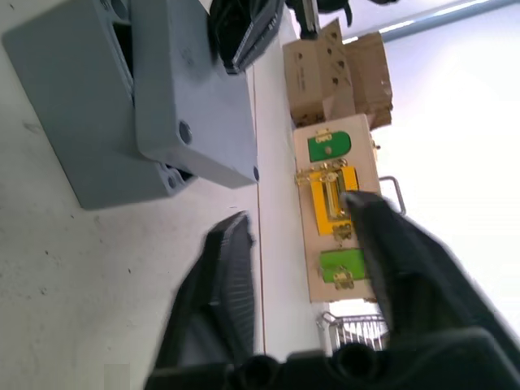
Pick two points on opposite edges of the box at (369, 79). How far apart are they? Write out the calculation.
Real span ~ 20.1 cm
Opposite edges: (362, 37), (378, 126)
Span in pixels = sqrt((378 - 362)**2 + (126 - 37)**2) = 90 px
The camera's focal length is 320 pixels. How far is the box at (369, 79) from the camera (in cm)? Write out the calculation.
Depth = focal length * real span / span in pixels = 320 * 20.1 / 90 = 71.5 cm
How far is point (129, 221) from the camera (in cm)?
13.5
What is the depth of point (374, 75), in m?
0.676
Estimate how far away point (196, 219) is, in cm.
19.5
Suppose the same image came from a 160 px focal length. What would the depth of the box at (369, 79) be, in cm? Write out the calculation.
Depth = focal length * real span / span in pixels = 160 * 20.1 / 90 = 35.7 cm
